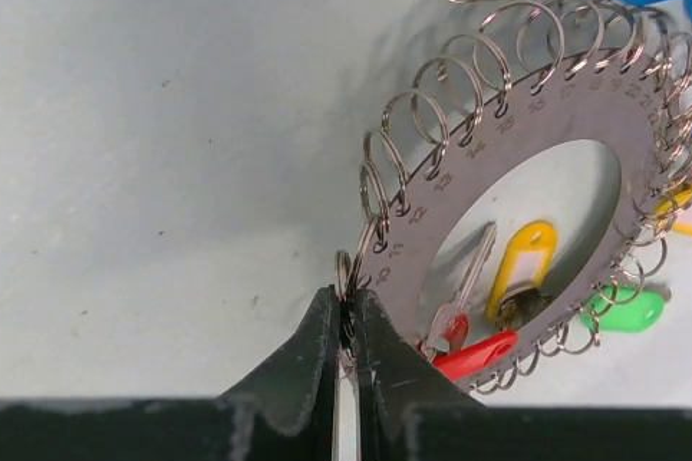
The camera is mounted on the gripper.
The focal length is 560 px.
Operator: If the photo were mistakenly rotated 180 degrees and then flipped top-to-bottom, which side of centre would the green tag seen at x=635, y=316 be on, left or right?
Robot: left
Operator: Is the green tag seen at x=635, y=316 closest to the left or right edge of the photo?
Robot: right
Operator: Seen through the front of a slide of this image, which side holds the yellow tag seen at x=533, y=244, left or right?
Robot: right
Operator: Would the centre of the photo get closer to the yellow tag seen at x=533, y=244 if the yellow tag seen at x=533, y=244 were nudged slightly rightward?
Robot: no
